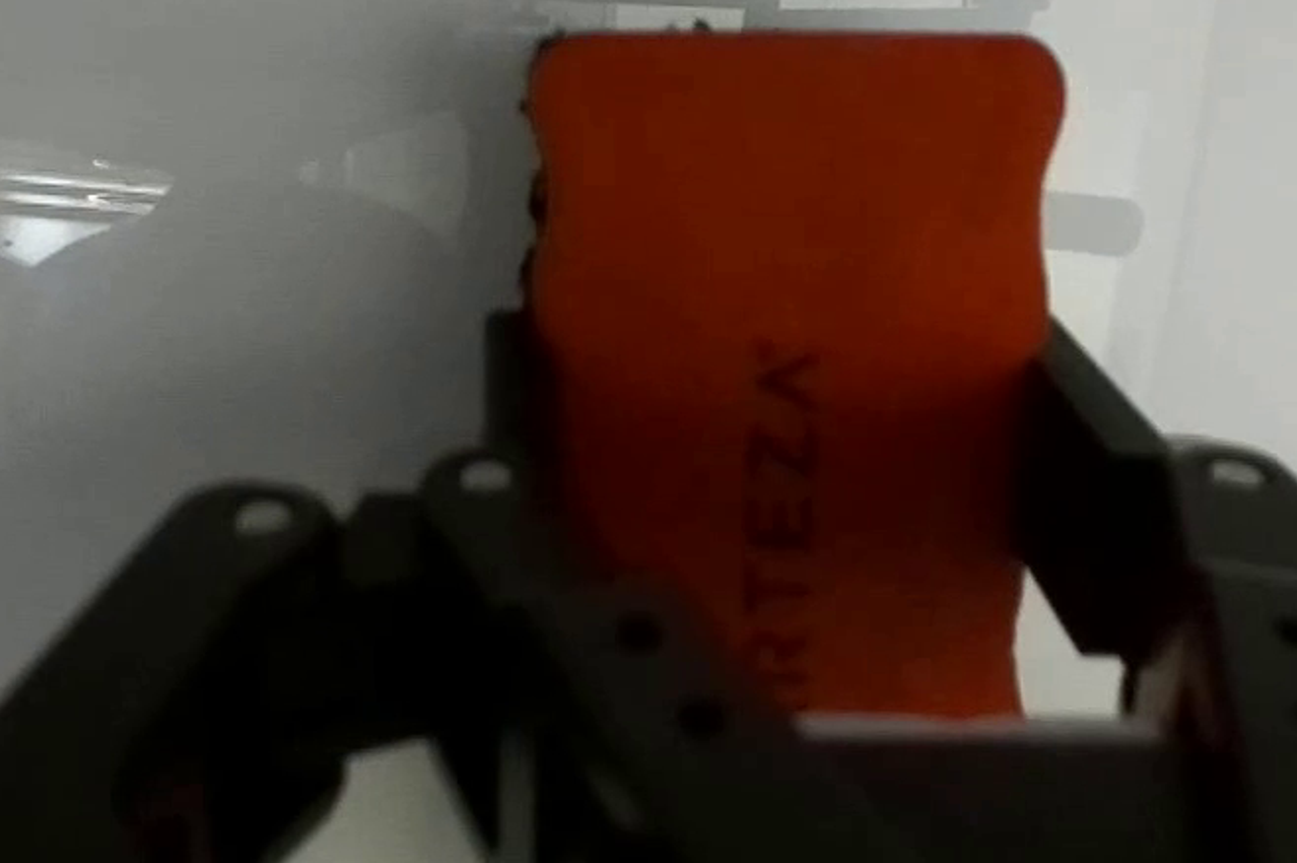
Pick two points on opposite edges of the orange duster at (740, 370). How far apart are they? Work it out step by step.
Actual size ≈ 4.9 cm
Endpoints: (548, 366), (1021, 378)
Size in the image = √((1021 - 548)² + (378 - 366)²) = 473 px
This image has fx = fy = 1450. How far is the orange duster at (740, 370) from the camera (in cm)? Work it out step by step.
Distance from the camera = focal length · actual size / size in the image = 1450 · 4.9 / 473 = 15.0 cm
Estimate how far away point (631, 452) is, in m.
0.149
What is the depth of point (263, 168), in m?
0.166
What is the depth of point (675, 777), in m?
0.082
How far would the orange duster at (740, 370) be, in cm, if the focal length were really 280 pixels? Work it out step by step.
Distance from the camera = focal length · actual size / size in the image = 280 · 4.9 / 473 = 2.9 cm
